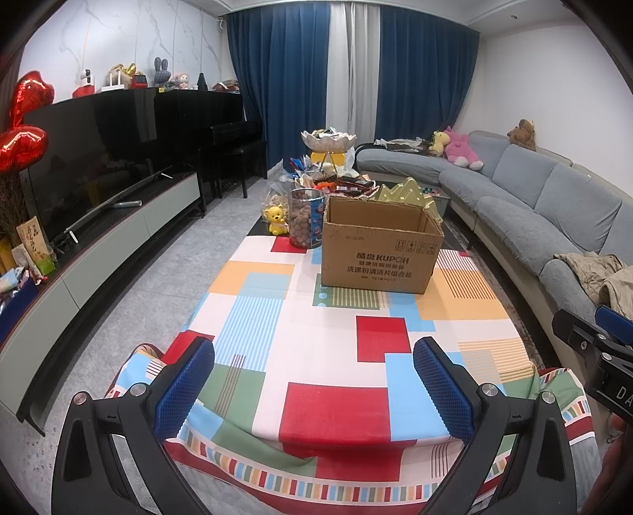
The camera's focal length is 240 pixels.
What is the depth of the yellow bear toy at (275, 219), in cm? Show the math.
Real span ≈ 8.8 cm
Opposite edges: (272, 206), (279, 235)
Span in pixels = sqrt((279 - 272)^2 + (235 - 206)^2) = 30 px
Distance = focal length * real span / span in pixels = 240 * 8.8 / 30 = 70.4 cm
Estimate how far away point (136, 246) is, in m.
1.109
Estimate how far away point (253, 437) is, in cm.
26.7
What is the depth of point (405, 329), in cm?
42.3
